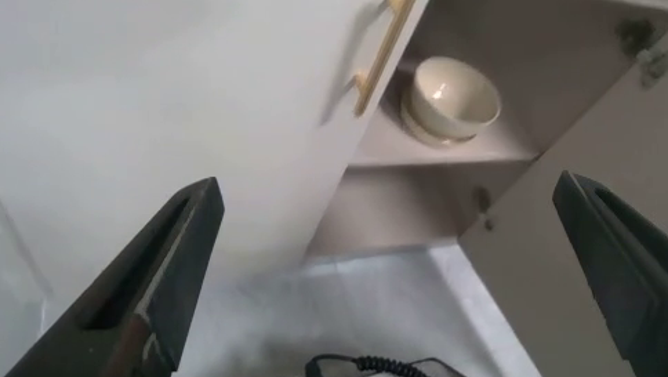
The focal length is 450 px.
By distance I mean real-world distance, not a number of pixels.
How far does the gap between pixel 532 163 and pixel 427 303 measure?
1.350 feet

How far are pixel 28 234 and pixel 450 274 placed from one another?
0.880 m

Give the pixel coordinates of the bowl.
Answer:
(454,94)

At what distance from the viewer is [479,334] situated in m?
1.026

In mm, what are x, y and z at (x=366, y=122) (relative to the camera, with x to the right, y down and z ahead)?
(39, -77, 531)

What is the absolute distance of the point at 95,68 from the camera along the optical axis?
14.72 inches

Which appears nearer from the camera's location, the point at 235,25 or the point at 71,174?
the point at 235,25

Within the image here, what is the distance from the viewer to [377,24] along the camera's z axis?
0.407 meters

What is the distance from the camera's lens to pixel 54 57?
0.354 meters

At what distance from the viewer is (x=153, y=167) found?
0.500m

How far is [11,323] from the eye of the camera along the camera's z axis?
60.6cm

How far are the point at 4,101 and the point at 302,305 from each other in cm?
67.7

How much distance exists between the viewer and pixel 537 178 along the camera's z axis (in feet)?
2.665

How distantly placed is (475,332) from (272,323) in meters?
0.480

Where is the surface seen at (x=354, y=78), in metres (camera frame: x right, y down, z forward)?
(0.021, -0.111, 0.461)

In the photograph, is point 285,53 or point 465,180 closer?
point 285,53

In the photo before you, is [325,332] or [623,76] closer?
[623,76]

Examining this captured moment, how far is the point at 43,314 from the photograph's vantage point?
0.741 meters
